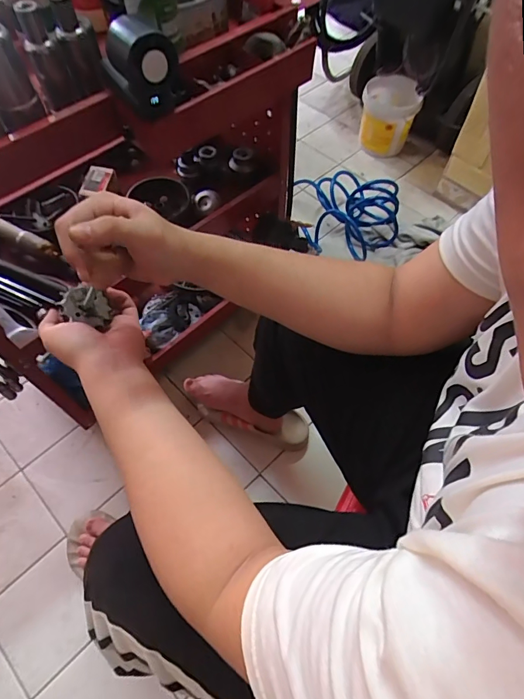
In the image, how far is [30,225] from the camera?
856 millimetres

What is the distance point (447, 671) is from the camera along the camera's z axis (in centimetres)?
12.2

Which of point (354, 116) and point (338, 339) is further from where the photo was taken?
point (354, 116)

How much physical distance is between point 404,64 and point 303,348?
1407 millimetres

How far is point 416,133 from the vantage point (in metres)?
1.670

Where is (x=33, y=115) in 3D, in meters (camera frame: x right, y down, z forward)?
(-0.283, -0.289, 0.519)

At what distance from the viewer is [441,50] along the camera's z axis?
134.7 centimetres

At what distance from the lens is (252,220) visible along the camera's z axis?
120.7 centimetres

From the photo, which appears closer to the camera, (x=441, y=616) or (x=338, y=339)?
(x=441, y=616)

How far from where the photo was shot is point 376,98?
155.3cm

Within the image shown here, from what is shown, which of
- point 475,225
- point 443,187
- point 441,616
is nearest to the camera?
point 441,616

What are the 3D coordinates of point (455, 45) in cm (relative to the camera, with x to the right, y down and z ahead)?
(62.9, -98.5, 136.4)

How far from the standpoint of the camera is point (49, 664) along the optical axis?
2.692 feet

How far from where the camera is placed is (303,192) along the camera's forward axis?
5.205 ft

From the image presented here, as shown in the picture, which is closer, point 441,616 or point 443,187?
point 441,616

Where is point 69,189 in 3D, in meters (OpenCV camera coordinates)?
(-0.416, -0.345, 0.910)

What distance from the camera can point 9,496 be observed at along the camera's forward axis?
0.984 meters

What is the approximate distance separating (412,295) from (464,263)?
0.216 feet

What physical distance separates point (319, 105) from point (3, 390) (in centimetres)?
191.5

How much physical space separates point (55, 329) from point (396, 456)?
402 millimetres

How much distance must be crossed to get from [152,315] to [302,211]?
78.5cm

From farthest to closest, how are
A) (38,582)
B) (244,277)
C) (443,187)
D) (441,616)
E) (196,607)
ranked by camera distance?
(443,187), (38,582), (244,277), (196,607), (441,616)

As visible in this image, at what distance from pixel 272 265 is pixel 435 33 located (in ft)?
4.401
